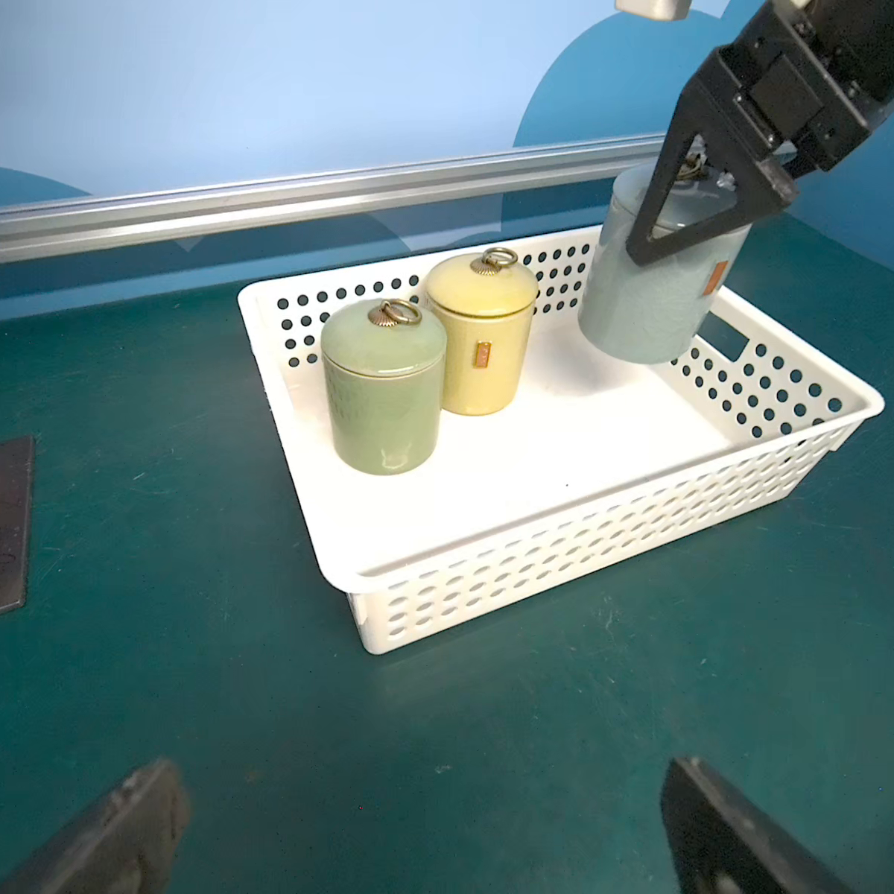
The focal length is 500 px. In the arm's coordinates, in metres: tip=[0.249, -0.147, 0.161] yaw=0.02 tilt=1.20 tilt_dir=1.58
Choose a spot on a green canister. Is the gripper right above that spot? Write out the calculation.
Green canister: at (385, 388)
Going straight down, the gripper lands at: (414, 879)
Gap right in the picture: about -0.021 m
Gap up in the picture: about 0.213 m
Picture right, in the arm's axes = (cos(yaw), sin(yaw)) = (cos(0.02), sin(0.02)) = (1.000, 0.020)
Picture up, in the arm's axes = (-sin(yaw), cos(yaw)) = (-0.020, 1.000)
Move = gap right * picture right + gap up * picture up = -0.021 * (1.000, 0.020) + 0.213 * (-0.020, 1.000) = (-0.025, 0.213) m
Target = tip + move = (0.249, -0.147) + (-0.025, 0.213) = (0.224, 0.066) m
Distance to move = sqrt((-0.025)^2 + 0.213^2) = 0.214 m
Lined up (within 0.02 m)? 0.214 >= 0.02, so no
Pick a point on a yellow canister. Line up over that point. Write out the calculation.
Yellow canister: at (483, 340)
Going straight down, the gripper lands at: (414, 879)
Gap right in the picture: about 0.042 m
Gap up in the picture: about 0.272 m
Picture right, in the arm's axes = (cos(yaw), sin(yaw)) = (cos(0.02), sin(0.02)) = (1.000, 0.020)
Picture up, in the arm's axes = (-sin(yaw), cos(yaw)) = (-0.020, 1.000)
Move = gap right * picture right + gap up * picture up = 0.042 * (1.000, 0.020) + 0.272 * (-0.020, 1.000) = (0.037, 0.273) m
Target = tip + move = (0.249, -0.147) + (0.037, 0.273) = (0.286, 0.126) m
Distance to move = sqrt(0.037^2 + 0.273^2) = 0.275 m
Lined up before the move (within 0.02 m)? 0.275 >= 0.02, so no
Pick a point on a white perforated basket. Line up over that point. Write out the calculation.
White perforated basket: at (569, 557)
Going straight down, the gripper lands at: (414, 879)
Gap right in the picture: about 0.083 m
Gap up in the picture: about 0.129 m
Picture right, in the arm's axes = (cos(yaw), sin(yaw)) = (cos(0.02), sin(0.02)) = (1.000, 0.020)
Picture up, in the arm's axes = (-sin(yaw), cos(yaw)) = (-0.020, 1.000)
Move = gap right * picture right + gap up * picture up = 0.083 * (1.000, 0.020) + 0.129 * (-0.020, 1.000) = (0.080, 0.131) m
Target = tip + move = (0.249, -0.147) + (0.080, 0.131) = (0.329, -0.016) m
Distance to move = sqrt(0.080^2 + 0.131^2) = 0.153 m
Lined up before the move (within 0.02 m)? 0.153 >= 0.02, so no
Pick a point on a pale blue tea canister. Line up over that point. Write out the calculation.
Pale blue tea canister: at (648, 302)
Going straight down, the gripper lands at: (414, 879)
Gap right in the picture: about 0.134 m
Gap up in the picture: about 0.247 m
Picture right, in the arm's axes = (cos(yaw), sin(yaw)) = (cos(0.02), sin(0.02)) = (1.000, 0.020)
Picture up, in the arm's axes = (-sin(yaw), cos(yaw)) = (-0.020, 1.000)
Move = gap right * picture right + gap up * picture up = 0.134 * (1.000, 0.020) + 0.247 * (-0.020, 1.000) = (0.129, 0.250) m
Target = tip + move = (0.249, -0.147) + (0.129, 0.250) = (0.378, 0.103) m
Distance to move = sqrt(0.129^2 + 0.250^2) = 0.281 m
Lined up before the move (within 0.02 m)? 0.281 >= 0.02, so no
